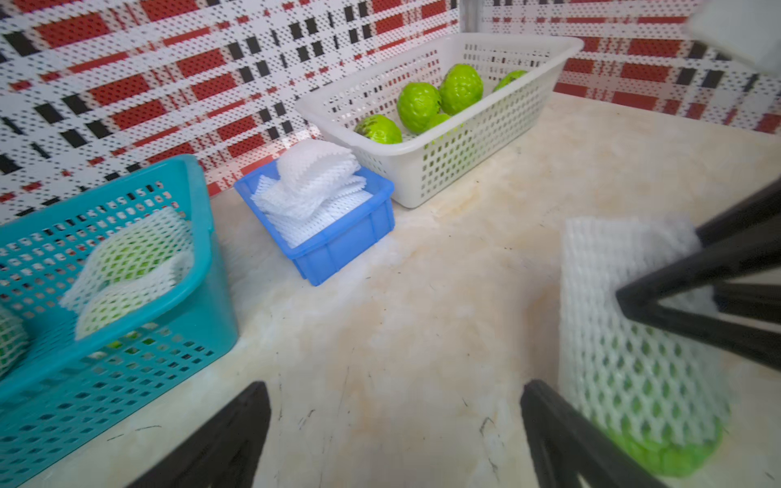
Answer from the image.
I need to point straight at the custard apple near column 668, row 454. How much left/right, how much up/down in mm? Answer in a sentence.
To face the custard apple near column 668, row 454 head-on, the hand should translate 123 mm right and 48 mm down.

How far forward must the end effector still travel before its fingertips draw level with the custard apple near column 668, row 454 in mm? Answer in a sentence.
The approach-axis offset between the TCP and the custard apple near column 668, row 454 is 7 mm.

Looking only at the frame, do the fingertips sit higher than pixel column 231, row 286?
No.

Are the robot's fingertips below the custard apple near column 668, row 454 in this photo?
No.

